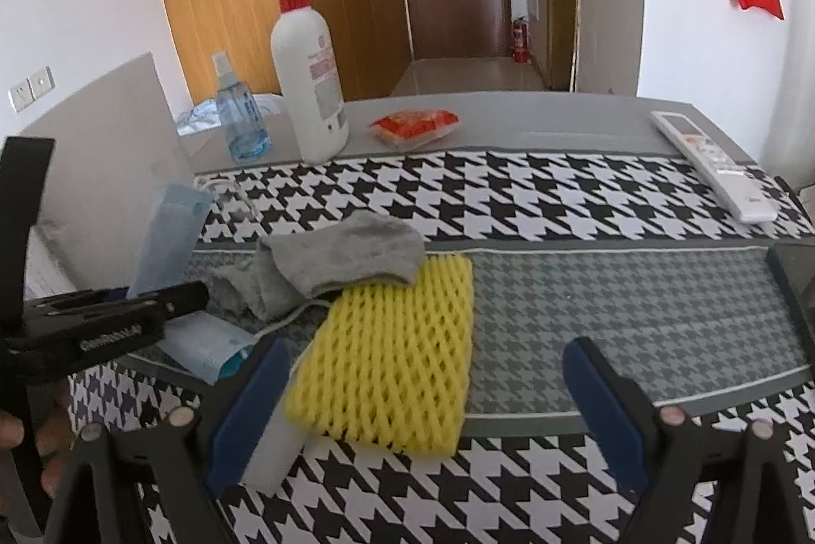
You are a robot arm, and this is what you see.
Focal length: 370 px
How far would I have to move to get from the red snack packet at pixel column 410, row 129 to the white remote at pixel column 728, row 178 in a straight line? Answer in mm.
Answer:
290 millimeters
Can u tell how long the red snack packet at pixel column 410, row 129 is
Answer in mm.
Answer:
72 millimeters
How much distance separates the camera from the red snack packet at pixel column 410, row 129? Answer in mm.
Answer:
322 millimeters
